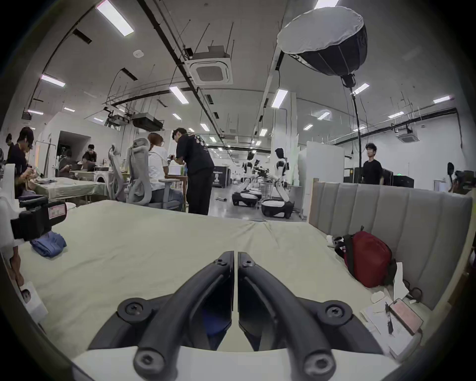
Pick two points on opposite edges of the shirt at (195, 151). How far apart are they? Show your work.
True span: about 32.5 cm
Endpoints: (182, 157), (207, 147)
Span in pixels = sqrt((207 - 182)^2 + (157 - 147)^2) = 27 px
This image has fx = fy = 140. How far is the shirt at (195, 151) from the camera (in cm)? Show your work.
Distance = focal length * true span / span in pixels = 140 * 32.5 / 27 = 168.5 cm
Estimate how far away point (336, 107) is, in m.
5.267
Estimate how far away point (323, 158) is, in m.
2.797
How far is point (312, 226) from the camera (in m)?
0.976
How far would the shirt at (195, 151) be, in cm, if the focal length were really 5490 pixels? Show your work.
Distance = focal length * true span / span in pixels = 5490 * 32.5 / 27 = 6608.3 cm
